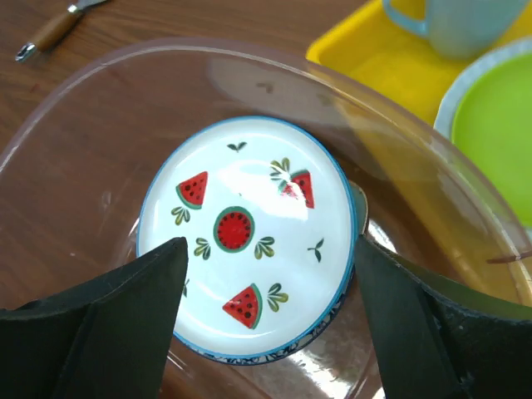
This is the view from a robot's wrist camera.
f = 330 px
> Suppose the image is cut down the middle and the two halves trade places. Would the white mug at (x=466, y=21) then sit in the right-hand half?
No
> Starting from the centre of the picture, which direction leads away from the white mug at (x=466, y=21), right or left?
Left
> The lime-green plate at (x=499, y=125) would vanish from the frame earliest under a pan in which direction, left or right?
Left
